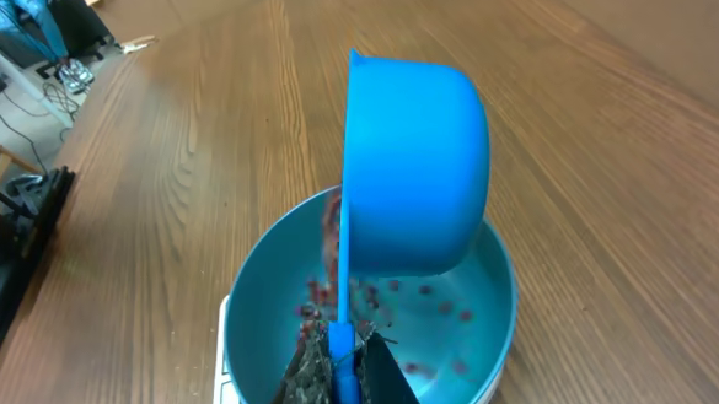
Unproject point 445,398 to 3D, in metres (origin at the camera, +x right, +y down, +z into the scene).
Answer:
(0.053, 0.121, 0.243)

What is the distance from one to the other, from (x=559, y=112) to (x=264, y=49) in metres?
0.496

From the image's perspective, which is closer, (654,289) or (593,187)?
(654,289)

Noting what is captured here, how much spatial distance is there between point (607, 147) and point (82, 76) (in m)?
4.019

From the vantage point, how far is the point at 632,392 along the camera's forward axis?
245 mm

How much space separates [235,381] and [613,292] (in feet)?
0.859

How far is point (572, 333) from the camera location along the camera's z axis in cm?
27.6

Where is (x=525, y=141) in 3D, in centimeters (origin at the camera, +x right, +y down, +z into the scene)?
(16.6, -6.0, 40.1)

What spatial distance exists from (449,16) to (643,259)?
17.65 inches

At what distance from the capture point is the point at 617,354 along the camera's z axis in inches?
10.26

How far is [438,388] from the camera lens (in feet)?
0.822

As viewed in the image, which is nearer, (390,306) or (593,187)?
(390,306)

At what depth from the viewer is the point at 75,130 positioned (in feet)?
2.304

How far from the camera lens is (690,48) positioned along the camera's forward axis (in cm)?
37.9

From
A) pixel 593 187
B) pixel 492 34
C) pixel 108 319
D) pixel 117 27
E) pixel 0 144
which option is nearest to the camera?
pixel 593 187

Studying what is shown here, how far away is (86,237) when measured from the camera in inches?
19.43

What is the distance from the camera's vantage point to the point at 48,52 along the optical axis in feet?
10.637
